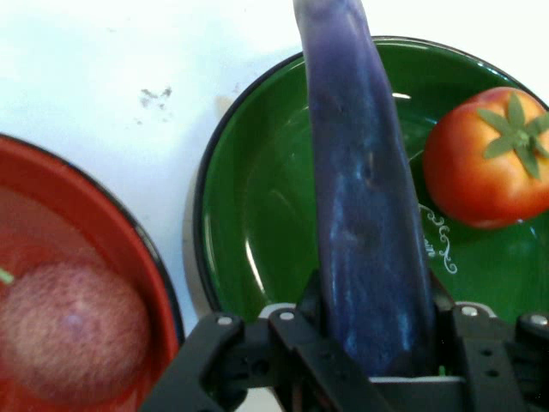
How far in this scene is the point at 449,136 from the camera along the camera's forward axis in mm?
264

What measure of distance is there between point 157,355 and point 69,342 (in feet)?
0.145

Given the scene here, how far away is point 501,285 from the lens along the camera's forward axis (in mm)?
294

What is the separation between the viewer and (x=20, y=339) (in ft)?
0.673

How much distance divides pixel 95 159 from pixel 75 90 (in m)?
0.046

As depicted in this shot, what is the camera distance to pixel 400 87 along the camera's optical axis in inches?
12.31

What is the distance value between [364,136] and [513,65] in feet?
0.773

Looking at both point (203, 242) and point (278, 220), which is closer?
point (203, 242)

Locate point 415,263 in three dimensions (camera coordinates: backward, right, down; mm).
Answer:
(-153, 41, 17)

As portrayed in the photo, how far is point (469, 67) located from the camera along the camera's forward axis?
0.988 ft

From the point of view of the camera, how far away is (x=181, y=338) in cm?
23.3

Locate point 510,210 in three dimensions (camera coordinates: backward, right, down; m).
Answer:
(-0.253, 0.114, 0.003)

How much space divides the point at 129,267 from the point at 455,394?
0.176 metres

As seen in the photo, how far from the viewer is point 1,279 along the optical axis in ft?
0.772

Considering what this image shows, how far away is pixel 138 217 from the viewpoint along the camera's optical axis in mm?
284

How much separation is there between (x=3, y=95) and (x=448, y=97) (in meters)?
0.259

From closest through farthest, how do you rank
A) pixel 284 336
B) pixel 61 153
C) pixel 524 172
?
1. pixel 284 336
2. pixel 524 172
3. pixel 61 153

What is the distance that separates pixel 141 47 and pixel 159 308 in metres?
0.169

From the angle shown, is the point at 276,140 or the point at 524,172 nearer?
the point at 524,172

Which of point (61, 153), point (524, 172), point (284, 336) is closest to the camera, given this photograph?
point (284, 336)

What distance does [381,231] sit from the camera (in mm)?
157

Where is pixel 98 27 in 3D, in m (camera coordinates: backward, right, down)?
(-0.321, -0.108, -0.109)

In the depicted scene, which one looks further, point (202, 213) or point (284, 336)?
point (202, 213)
